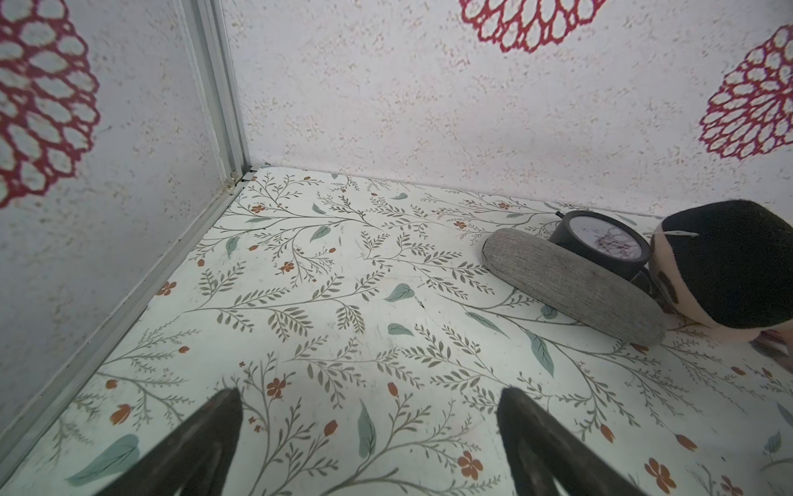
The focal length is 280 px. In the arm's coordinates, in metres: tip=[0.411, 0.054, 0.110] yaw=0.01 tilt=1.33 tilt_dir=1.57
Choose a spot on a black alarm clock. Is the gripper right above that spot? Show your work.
Black alarm clock: pixel (596, 236)
Where the gripper would land: (366, 482)
Offset right in the image ≈ 0.250 m
Offset up in the image ≈ 0.200 m
Image right, in the arm's axes = (cos(yaw), sin(yaw)) = (cos(0.01), sin(0.01)) = (1.000, 0.010)
Image up, in the arm's axes = (-sin(yaw), cos(yaw)) = (-0.010, 1.000)
Move = offset right × image right + offset up × image up = 0.250 × (1.000, 0.010) + 0.200 × (-0.010, 1.000) = (0.248, 0.203) m
Goal = tip + move = (0.411, 0.054) + (0.248, 0.203) = (0.659, 0.257) m
Distance to move = √(0.248² + 0.203²) = 0.320 m
Lined up (within 0.02 m)? 0.320 ≥ 0.02, so no
